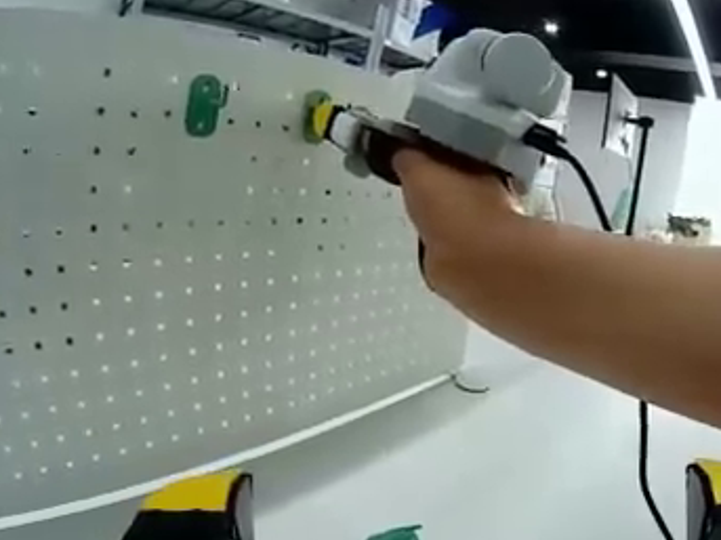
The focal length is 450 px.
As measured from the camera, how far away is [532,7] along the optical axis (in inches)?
145.13

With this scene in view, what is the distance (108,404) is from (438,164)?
301mm

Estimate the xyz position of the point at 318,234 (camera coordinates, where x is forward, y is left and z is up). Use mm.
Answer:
(403, 39, 32)

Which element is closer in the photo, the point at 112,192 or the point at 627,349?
the point at 627,349

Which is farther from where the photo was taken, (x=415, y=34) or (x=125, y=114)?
(x=415, y=34)

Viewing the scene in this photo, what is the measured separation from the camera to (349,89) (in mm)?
376

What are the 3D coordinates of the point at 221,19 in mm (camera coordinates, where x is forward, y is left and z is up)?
(2341, 937, 1496)

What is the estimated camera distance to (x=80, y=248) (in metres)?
0.265

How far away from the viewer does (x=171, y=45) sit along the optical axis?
26.4 cm

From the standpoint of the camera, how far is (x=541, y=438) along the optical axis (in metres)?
0.472

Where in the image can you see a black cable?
(644,467)

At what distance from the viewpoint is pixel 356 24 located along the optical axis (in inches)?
109.90

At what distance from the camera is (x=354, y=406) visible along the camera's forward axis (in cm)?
49.7

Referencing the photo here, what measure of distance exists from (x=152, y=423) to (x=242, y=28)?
9.126 feet

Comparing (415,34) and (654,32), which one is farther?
(654,32)

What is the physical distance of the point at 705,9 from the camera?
2518mm

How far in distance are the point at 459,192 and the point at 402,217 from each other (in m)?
0.247

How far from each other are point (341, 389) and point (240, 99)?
1.025 ft

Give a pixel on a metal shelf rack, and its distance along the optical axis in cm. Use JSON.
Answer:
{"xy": [253, 15], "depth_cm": 227.8}
